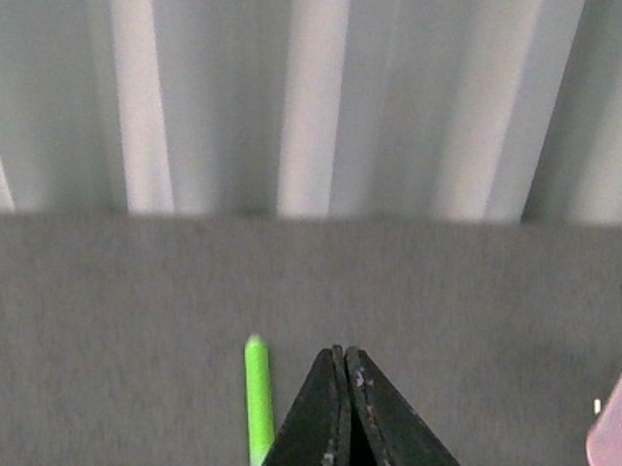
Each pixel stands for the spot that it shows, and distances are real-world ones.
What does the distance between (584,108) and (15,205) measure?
21.80 inches

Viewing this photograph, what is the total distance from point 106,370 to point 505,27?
0.421m

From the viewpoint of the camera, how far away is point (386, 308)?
0.546 meters

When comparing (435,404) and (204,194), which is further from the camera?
(204,194)

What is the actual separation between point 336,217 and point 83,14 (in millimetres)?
302

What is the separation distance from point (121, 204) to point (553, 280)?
0.427 m

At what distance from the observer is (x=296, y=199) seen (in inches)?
25.11

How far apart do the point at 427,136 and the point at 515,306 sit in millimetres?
191

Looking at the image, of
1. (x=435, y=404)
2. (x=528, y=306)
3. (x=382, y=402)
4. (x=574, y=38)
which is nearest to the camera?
(x=382, y=402)

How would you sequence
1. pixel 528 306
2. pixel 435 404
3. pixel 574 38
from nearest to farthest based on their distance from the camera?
pixel 435 404
pixel 528 306
pixel 574 38

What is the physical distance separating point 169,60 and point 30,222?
0.700 ft

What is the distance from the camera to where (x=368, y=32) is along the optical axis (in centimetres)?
55.1

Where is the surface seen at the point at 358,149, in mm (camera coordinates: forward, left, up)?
(616, -43, 77)

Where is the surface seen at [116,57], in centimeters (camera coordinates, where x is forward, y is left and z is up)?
(56.6, 16.9, 15.3)

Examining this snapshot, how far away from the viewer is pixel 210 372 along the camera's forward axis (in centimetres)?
46.6

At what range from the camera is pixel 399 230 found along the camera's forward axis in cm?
65.0

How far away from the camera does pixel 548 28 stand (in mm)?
552

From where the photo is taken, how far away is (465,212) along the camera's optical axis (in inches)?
26.32

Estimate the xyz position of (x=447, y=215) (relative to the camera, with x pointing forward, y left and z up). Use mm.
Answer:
(686, -139, 18)

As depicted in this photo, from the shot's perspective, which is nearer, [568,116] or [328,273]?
[328,273]

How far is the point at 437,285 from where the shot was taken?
0.579 metres

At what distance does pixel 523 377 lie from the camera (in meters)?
0.488

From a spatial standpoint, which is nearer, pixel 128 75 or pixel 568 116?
pixel 128 75
